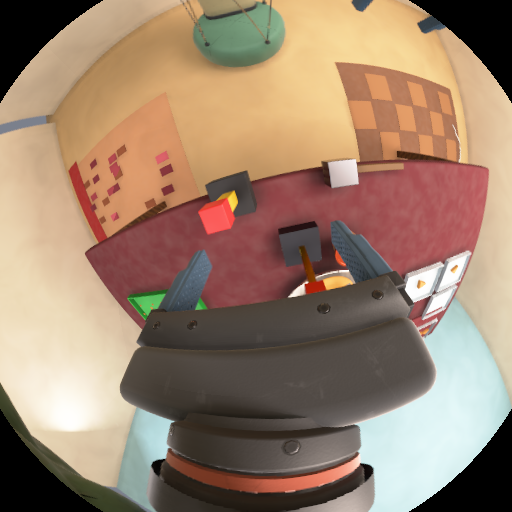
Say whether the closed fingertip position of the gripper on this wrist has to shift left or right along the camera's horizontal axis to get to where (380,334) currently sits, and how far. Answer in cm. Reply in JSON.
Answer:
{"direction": "right", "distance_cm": 2.6}

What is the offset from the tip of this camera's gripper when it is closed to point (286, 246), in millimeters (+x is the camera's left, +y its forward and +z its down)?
(-67, 294, -15)

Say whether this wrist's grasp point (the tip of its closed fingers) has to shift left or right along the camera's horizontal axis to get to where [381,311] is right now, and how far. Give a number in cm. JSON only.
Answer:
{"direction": "right", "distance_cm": 3.1}

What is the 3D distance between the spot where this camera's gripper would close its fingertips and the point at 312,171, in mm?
324

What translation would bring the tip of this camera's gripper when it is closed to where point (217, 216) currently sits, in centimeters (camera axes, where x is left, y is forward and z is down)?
(6.6, 10.2, -4.9)

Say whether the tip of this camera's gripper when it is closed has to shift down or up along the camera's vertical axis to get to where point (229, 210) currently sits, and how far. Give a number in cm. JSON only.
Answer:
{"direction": "up", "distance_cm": 6.2}

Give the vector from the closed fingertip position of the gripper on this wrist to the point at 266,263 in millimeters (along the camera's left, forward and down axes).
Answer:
(-21, 373, 31)

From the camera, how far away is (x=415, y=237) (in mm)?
439

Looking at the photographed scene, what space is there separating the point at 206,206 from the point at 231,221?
4.6 cm

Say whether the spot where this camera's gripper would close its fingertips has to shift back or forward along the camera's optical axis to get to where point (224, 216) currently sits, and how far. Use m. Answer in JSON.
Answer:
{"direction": "forward", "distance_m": 0.102}

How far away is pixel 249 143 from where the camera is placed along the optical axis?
938mm

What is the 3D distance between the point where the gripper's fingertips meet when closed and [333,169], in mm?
292

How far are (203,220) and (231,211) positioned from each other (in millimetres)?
50

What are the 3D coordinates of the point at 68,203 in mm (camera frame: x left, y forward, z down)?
(1869, 1027, -523)

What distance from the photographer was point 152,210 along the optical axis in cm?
100.3

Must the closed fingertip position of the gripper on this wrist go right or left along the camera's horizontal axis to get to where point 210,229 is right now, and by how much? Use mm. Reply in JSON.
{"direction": "left", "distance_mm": 79}

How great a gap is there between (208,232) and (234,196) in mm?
119

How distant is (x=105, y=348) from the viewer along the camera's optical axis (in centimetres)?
120.0

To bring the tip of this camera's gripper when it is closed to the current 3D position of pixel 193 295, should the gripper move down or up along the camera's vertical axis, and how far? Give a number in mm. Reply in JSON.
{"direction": "down", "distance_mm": 38}

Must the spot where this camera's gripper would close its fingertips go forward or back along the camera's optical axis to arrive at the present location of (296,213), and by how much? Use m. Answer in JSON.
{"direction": "forward", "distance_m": 0.286}
